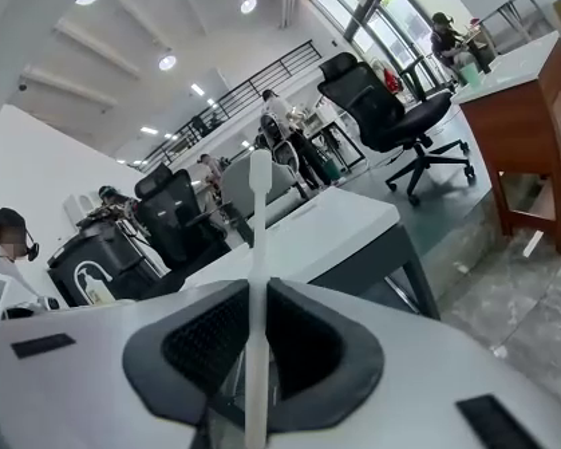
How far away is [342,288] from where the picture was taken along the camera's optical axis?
0.392 meters

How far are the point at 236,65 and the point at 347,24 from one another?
340.6 centimetres

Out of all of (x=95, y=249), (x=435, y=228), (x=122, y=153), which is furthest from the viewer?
(x=122, y=153)

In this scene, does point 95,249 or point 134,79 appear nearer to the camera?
point 95,249

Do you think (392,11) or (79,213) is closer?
(79,213)

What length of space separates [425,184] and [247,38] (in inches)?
253.39

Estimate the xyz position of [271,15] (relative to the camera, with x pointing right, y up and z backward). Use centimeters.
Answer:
(-12.4, 628.4, -417.0)

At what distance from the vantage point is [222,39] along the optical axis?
13.864 feet

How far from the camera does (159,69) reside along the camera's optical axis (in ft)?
13.299

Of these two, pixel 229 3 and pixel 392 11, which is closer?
pixel 392 11

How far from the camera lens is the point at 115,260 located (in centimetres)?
110.5

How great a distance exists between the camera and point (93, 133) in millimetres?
4160

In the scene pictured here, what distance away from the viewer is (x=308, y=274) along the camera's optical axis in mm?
379

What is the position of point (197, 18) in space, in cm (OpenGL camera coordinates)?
(-213.4, 537.9, -335.9)

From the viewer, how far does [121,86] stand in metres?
3.818

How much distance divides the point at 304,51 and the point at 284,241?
271.36 inches

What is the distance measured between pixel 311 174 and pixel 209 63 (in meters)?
5.022

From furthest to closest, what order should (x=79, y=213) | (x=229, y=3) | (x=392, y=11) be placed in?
(x=229, y=3) > (x=392, y=11) > (x=79, y=213)

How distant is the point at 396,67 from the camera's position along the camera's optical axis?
345.1 cm

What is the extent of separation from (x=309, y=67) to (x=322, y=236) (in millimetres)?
6474

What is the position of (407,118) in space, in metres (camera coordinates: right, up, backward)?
(0.857, 0.649, -1.111)

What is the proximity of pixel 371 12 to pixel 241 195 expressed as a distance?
512.2 cm

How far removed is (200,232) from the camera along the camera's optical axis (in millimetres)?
1287
